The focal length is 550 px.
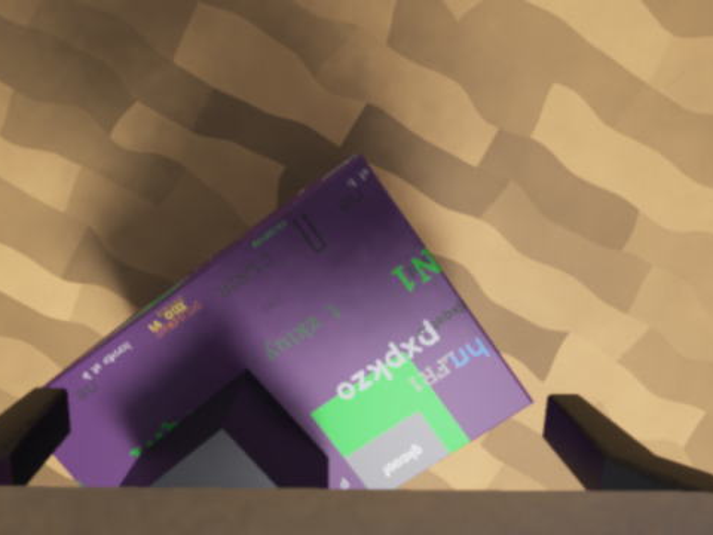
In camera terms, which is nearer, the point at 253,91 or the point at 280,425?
the point at 280,425

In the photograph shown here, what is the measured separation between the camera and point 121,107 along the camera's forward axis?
0.208 metres

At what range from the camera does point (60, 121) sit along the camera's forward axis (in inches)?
8.18

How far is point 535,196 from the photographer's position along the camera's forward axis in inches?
8.72

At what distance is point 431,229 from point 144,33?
0.436 ft

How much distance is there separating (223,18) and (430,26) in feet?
0.252

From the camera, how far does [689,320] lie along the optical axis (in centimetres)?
23.4

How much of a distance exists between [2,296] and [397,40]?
0.190 metres

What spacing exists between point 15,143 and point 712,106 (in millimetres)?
268

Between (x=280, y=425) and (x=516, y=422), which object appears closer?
(x=280, y=425)

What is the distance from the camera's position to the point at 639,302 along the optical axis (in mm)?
232

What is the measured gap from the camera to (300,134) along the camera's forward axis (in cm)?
21.3

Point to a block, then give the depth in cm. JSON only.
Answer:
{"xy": [233, 446], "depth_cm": 10.7}

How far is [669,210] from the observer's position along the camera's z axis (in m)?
0.225

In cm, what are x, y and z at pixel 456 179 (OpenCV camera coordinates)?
(3.9, -3.4, 21.9)

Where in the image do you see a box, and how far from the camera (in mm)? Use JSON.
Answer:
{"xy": [308, 339], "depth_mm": 137}

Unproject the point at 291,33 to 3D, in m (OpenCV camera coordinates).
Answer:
(-0.024, -0.088, 0.205)

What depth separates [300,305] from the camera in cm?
13.5
